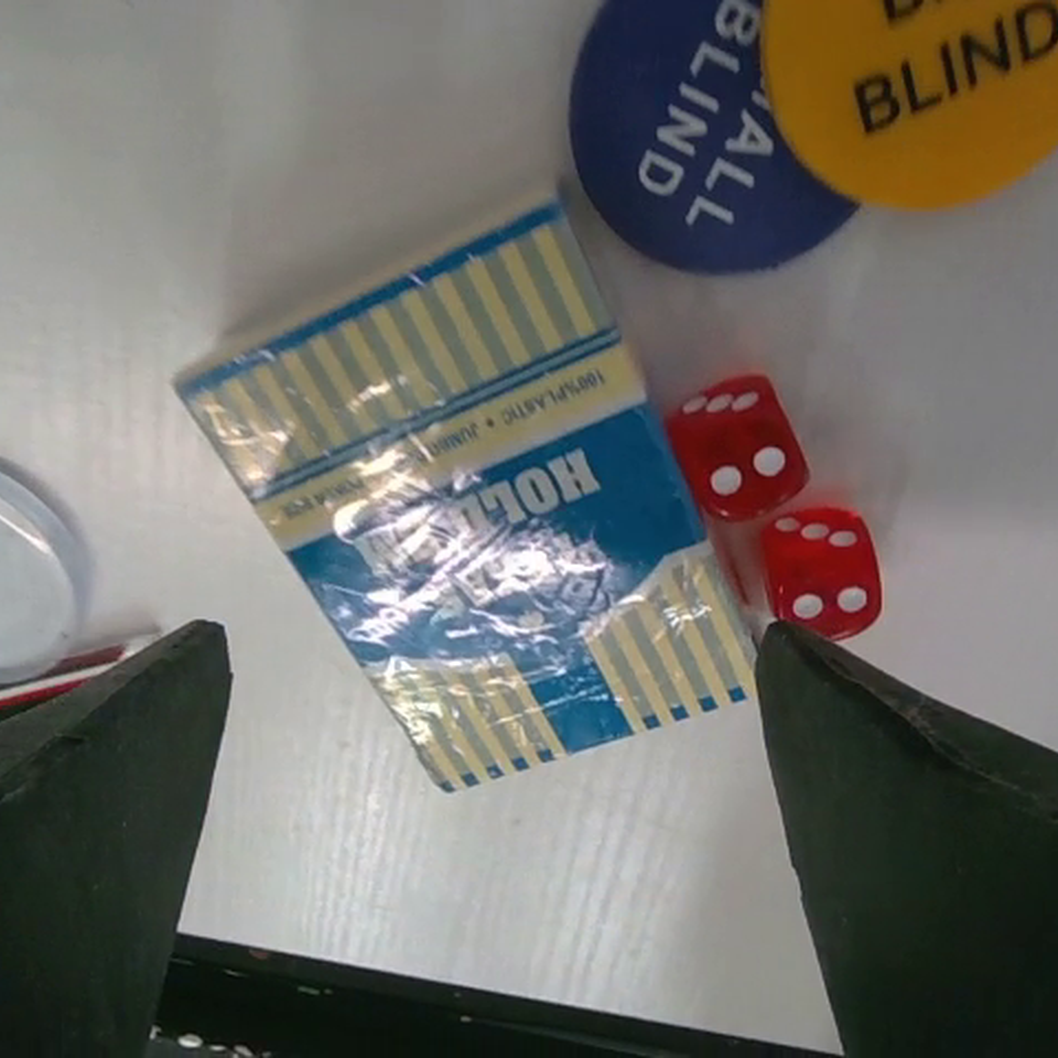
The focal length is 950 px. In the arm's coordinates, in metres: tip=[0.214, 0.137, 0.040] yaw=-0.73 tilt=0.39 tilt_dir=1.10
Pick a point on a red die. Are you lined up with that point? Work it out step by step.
Red die: pixel (732, 435)
Going straight down, the gripper lands at: (500, 601)
Gap right in the picture ≈ 0.035 m
Gap up in the picture ≈ 0.029 m
Picture right, in the arm's axes = (cos(yaw), sin(yaw)) = (cos(-0.73), sin(-0.73)) = (0.745, -0.667)
Picture up, in the arm's axes = (-sin(yaw), cos(yaw)) = (0.667, 0.745)
Move = gap right × picture right + gap up × picture up = 0.035 × (0.745, -0.667) + 0.029 × (0.667, 0.745) = (0.045, -0.002) m
Goal = tip + move = (0.214, 0.137) + (0.045, -0.002) = (0.259, 0.135) m
Distance to move = √(0.045² + (-0.002)²) = 0.045 m
Lined up (within 0.02 m)? 0.045 ≥ 0.02, so no
